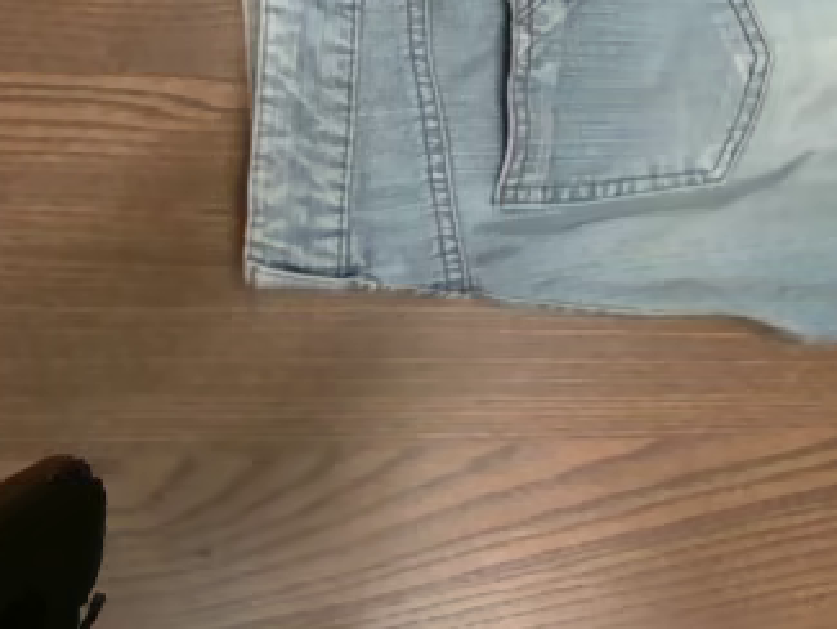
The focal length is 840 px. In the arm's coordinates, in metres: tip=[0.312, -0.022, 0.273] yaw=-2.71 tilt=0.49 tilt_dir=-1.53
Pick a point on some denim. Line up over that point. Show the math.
Denim: at (835, 78)
Where the gripper would land: (378, 285)
Error right in the picture ≈ 0.214 m
Error up in the picture ≈ 0.095 m
Picture right, in the arm's axes = (cos(yaw), sin(yaw)) = (cos(-2.71), sin(-2.71)) = (-0.908, -0.418)
Picture up, in the arm's axes = (-sin(yaw), cos(yaw)) = (0.418, -0.908)
Move = error right × picture right + error up × picture up = 0.214 × (-0.908, -0.418) + 0.095 × (0.418, -0.908) = (-0.155, -0.176) m
New position = tip + move = (0.312, -0.022) + (-0.155, -0.176) = (0.157, -0.198) m
Length of the move = √((-0.155)² + (-0.176)²) = 0.235 m
Already lined up (within 0.02 m)? 0.235 ≥ 0.02, so no
